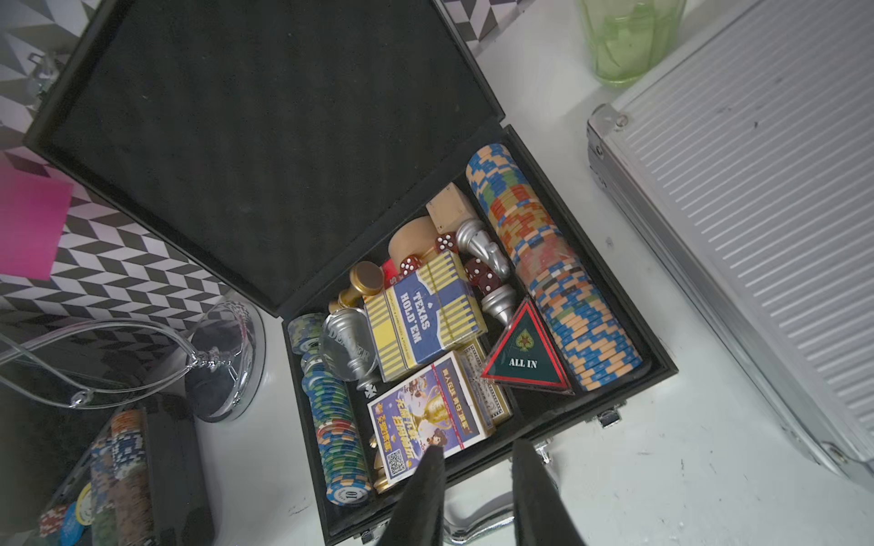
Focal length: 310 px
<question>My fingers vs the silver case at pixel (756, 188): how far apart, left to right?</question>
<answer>Right by 137 mm</answer>
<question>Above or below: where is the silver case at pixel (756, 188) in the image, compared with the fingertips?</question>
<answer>Above</answer>
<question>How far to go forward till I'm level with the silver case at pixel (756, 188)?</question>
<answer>About 83 mm</answer>
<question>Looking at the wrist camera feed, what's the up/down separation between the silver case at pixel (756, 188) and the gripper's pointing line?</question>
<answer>Up by 61 mm</answer>
